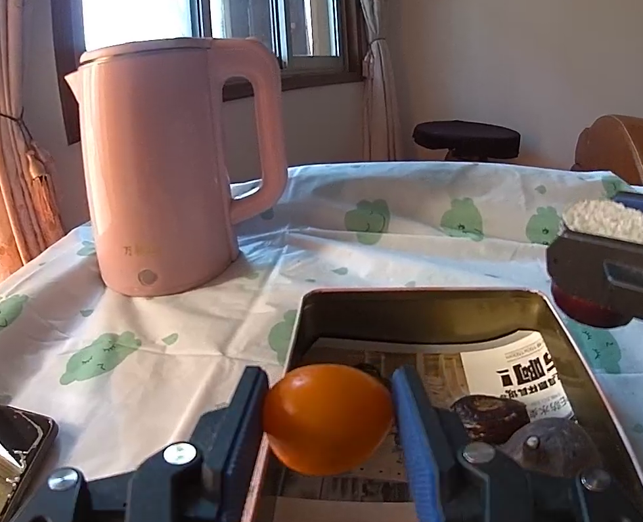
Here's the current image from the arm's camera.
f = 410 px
Is the dark round fruit @ [555, 444] less than 0.27 m from the camera?
Yes
Of the two, the cloud-print tablecloth @ [144, 339] and the metal tray @ [420, 295], which is closest to the camera?
The metal tray
Next, the distance between the metal tray @ [420, 295] and the pink kettle @ [174, 175].
0.209 m
Check whether the distance from the camera to the stool @ [466, 139] is below 1 m.
No
Determine the additional camera distance of point [462, 118] over the dark wrinkled fruit @ [486, 413].
2.153 m
What's the distance to point [343, 92] from the camera position?
2.057 m
Is point [277, 174] at less than 0.2 m from the camera?
No
How far from point [223, 348] is the cloud-print tablecloth @ [144, 339]?
0.067 m
